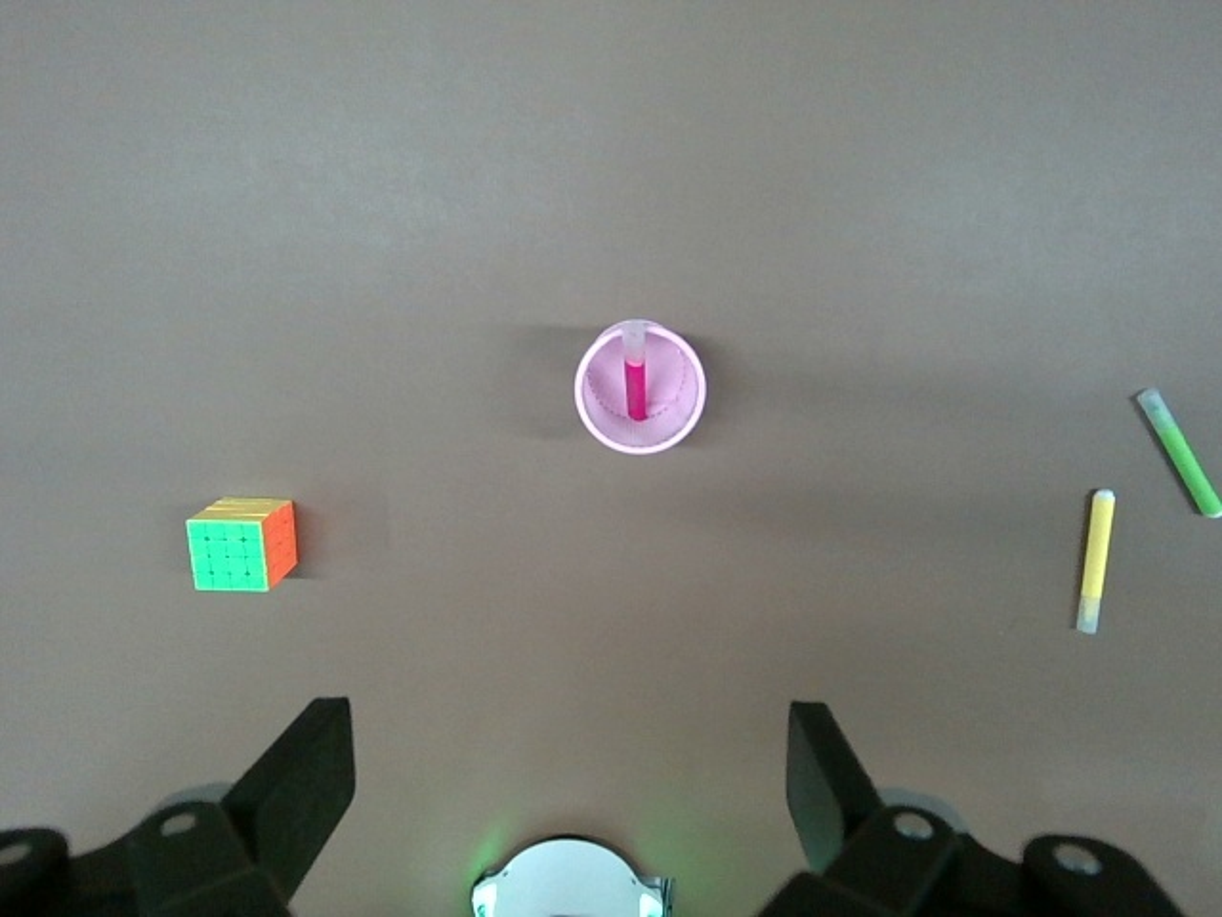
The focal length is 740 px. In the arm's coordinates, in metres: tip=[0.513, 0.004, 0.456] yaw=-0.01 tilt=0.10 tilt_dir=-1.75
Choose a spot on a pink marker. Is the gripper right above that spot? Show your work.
Pink marker: at (634, 329)
Spot straight below the gripper: (613, 436)
Gap right in the image ≈ 0.018 m
Gap up in the image ≈ 0.088 m
Image right, in the arm's axes = (cos(yaw), sin(yaw)) = (cos(-0.01), sin(-0.01)) = (1.000, -0.010)
Image up, in the arm's axes = (-sin(yaw), cos(yaw)) = (0.010, 1.000)
Move = gap right × image right + gap up × image up = 0.018 × (1.000, -0.010) + 0.088 × (0.010, 1.000) = (0.019, 0.088) m
New position = tip + move = (0.513, 0.004) + (0.019, 0.088) = (0.532, 0.092) m
Distance to move = √(0.019² + 0.088²) = 0.090 m
Lined up (within 0.02 m)? 0.090 ≥ 0.02, so no
